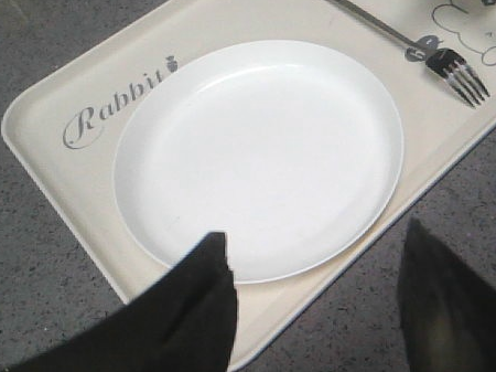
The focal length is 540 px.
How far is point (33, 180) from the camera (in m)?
0.372
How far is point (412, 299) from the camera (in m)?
0.112
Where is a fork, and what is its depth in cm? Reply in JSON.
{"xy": [444, 61], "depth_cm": 37.2}
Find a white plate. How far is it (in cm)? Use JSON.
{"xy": [268, 144], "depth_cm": 36.4}
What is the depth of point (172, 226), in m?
0.335
